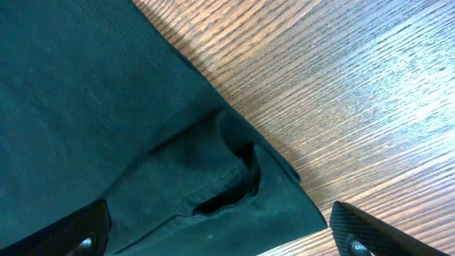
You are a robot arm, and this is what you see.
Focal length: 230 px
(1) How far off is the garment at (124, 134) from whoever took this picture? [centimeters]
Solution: 14.5 centimetres
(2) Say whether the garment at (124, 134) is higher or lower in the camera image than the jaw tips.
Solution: higher
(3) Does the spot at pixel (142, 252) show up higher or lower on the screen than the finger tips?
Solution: lower
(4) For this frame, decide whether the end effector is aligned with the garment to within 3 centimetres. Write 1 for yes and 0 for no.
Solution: 0
